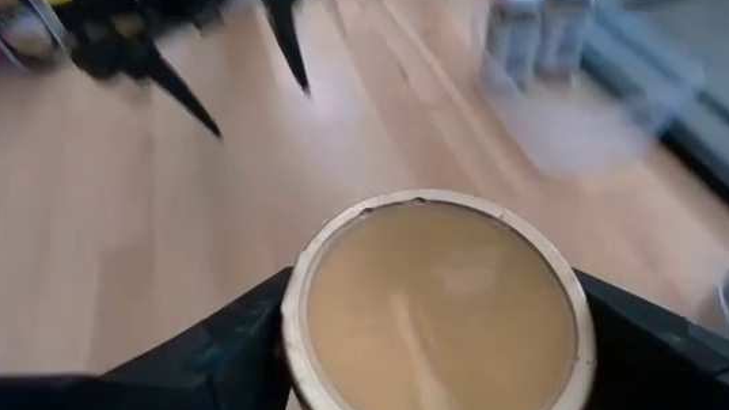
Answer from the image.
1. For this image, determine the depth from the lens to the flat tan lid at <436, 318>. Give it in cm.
9.3 centimetres
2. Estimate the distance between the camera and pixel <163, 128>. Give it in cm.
48.8 centimetres
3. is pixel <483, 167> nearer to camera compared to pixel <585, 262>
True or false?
false
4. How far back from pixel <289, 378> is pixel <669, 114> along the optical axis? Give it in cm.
32.7 centimetres
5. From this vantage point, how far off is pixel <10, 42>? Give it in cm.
54.3 centimetres
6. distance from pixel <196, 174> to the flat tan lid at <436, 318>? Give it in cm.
39.5 centimetres
